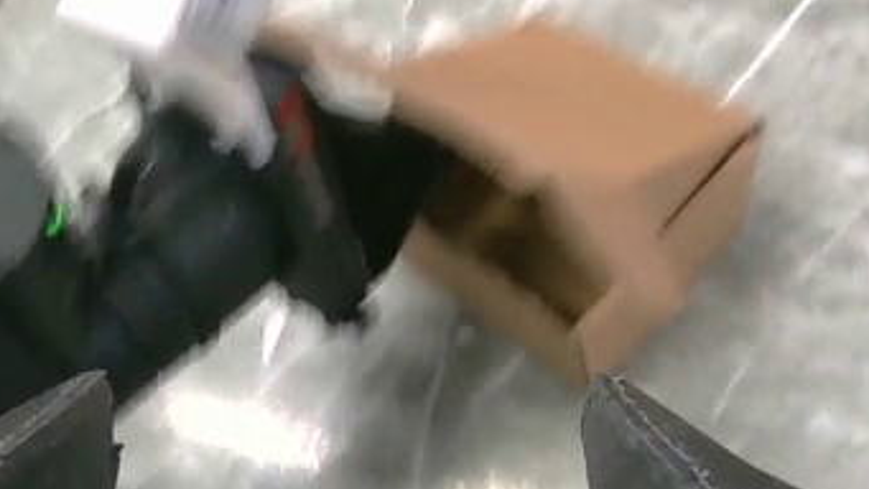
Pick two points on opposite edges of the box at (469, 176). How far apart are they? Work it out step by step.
Physical size ≈ 11.6 cm
Edge pixels: (410, 260), (575, 30)
Size in the image = sqrt((575 - 410)^2 + (260 - 30)^2) = 283 px
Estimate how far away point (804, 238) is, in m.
0.407
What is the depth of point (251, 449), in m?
0.432
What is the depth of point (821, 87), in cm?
43.5
